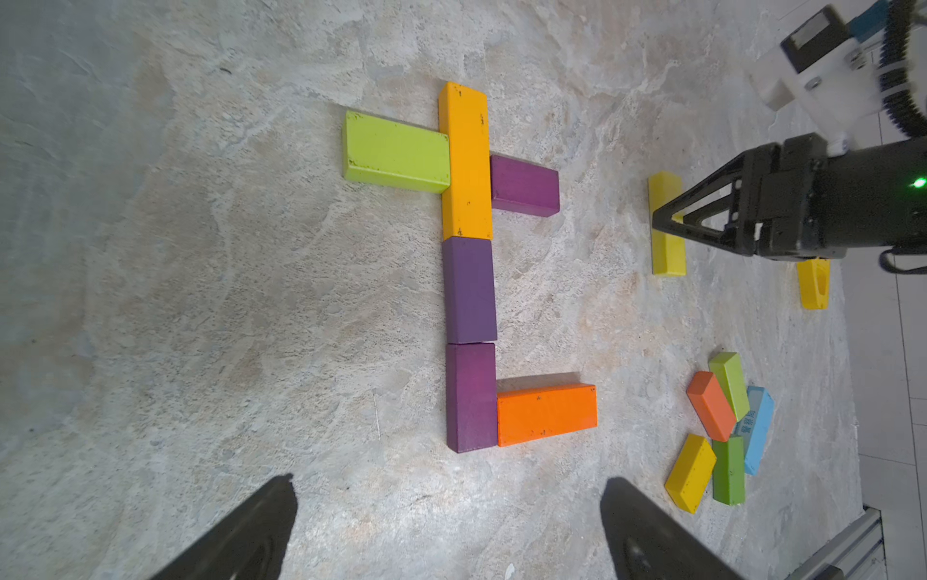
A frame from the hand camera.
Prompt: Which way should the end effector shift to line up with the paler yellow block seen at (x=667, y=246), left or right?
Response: right

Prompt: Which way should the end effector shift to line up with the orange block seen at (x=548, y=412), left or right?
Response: right

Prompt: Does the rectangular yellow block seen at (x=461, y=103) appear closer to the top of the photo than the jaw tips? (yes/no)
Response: yes

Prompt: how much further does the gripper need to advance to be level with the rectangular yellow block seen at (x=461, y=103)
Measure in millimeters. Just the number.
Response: 168

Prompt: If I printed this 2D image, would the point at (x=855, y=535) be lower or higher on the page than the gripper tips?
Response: lower

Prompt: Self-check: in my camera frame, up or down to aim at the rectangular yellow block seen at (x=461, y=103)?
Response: up

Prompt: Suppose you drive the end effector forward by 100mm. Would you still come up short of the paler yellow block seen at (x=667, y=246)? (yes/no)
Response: yes

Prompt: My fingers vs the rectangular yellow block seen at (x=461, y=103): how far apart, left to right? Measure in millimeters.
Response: 7 right

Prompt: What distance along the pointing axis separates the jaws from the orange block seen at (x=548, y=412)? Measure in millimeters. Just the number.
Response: 99

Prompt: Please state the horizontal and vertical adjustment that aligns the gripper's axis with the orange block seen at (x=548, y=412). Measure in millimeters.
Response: 65 right, then 69 down

